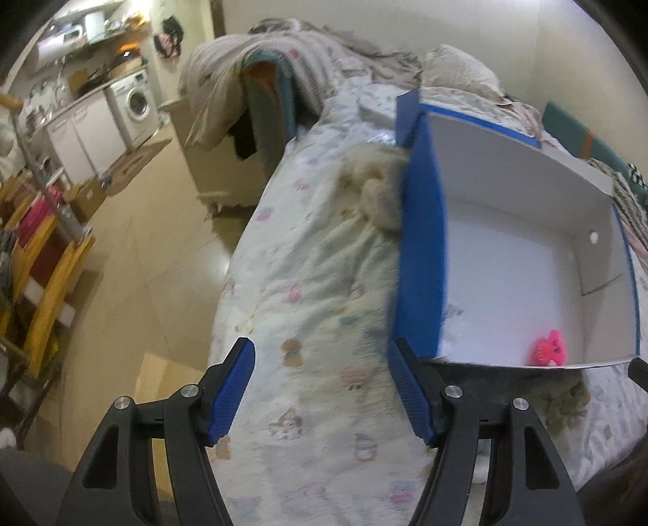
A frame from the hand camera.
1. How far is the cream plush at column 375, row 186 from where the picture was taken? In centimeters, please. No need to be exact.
29
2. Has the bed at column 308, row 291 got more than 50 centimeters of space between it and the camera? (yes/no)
No
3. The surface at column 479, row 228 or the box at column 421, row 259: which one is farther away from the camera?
surface at column 479, row 228
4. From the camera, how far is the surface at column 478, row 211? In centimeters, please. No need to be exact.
29
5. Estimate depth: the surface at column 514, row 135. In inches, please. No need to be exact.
13
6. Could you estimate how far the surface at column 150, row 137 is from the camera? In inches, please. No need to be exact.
78
